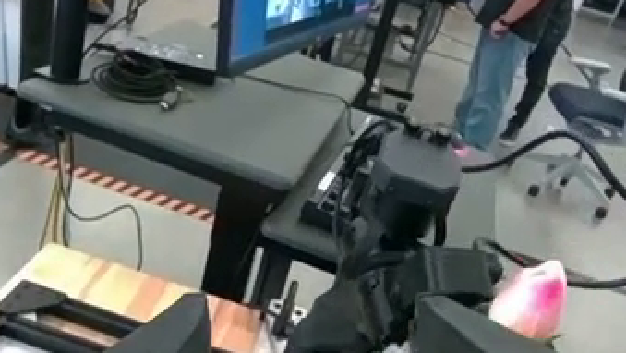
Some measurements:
Euclidean distance the person @ (x=516, y=6) to the surface at (x=244, y=250) = 255 cm
the person @ (x=516, y=6) depth value = 303 cm
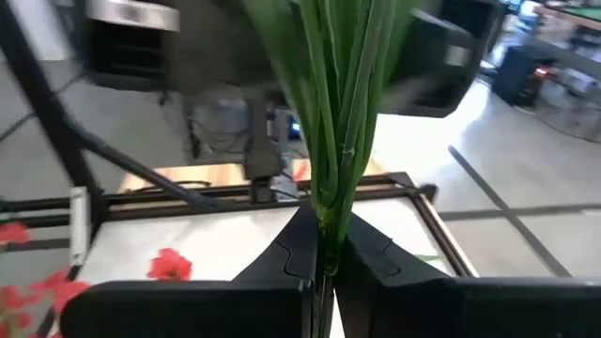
Euclidean distance the surface at (x=528, y=142) to the white worktop @ (x=225, y=238) = 283 cm
the white worktop @ (x=225, y=238) depth value = 65 cm
